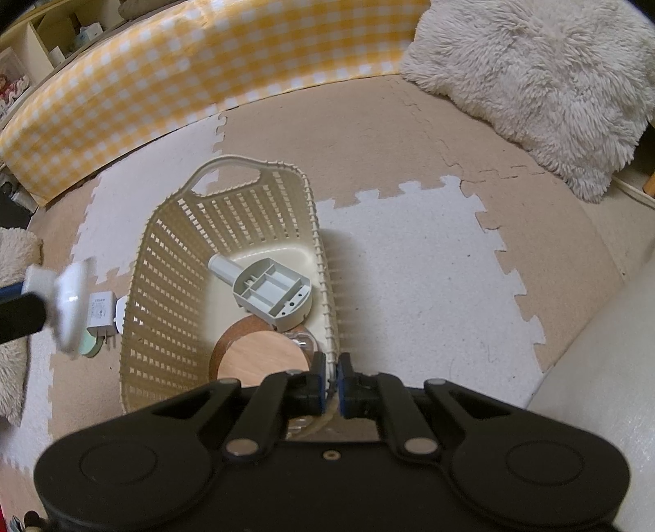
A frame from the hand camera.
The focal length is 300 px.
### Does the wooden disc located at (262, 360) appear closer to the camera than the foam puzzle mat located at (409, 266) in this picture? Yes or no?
yes

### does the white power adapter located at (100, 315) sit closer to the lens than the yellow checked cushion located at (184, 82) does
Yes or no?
yes

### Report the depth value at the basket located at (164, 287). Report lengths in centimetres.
roughly 21.8 centimetres

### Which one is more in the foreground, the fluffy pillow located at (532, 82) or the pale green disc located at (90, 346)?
the fluffy pillow

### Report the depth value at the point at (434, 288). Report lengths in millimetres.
roughly 250 millimetres

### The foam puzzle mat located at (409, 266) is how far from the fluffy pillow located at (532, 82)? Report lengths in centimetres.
roughly 25.6 centimetres

